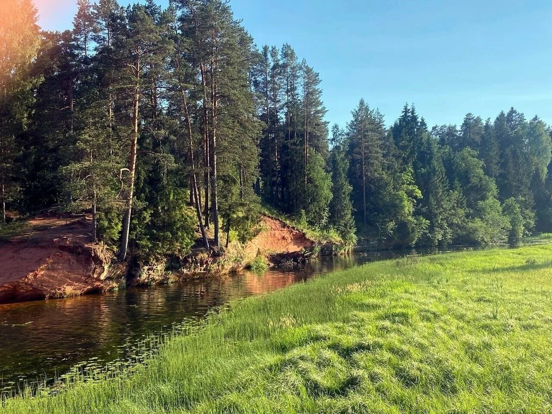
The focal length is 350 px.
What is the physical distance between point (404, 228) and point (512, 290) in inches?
1927

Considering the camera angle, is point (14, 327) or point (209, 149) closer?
point (14, 327)

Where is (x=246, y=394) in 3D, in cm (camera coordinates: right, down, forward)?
(-54, 346, 655)

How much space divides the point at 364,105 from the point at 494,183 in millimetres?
37711

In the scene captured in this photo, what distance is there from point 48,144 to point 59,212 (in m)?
5.49

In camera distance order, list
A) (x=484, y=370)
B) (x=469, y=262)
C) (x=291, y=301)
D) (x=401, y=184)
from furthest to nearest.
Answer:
(x=401, y=184) → (x=469, y=262) → (x=291, y=301) → (x=484, y=370)

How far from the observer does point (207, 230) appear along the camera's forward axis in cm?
3512

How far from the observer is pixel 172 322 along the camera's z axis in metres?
15.1

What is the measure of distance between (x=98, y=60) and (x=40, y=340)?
924 inches

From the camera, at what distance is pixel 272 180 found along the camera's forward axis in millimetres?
57781

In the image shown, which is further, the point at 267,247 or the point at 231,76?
the point at 267,247

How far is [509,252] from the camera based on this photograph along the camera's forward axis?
31.0 metres

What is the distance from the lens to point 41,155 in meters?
30.1

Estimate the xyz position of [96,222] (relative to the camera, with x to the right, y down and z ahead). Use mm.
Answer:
(-12793, 1124, 25344)

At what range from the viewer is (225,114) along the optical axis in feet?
108

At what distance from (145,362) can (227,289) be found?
13.8m

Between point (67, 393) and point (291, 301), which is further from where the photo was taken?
point (291, 301)

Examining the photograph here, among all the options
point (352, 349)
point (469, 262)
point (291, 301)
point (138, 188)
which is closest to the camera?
point (352, 349)

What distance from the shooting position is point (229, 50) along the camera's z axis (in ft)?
103

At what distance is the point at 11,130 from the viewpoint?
2609 cm

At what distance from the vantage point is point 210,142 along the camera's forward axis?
33188 millimetres

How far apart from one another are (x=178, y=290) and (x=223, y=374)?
696 inches

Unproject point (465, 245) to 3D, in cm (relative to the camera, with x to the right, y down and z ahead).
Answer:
(3194, 649, 5969)
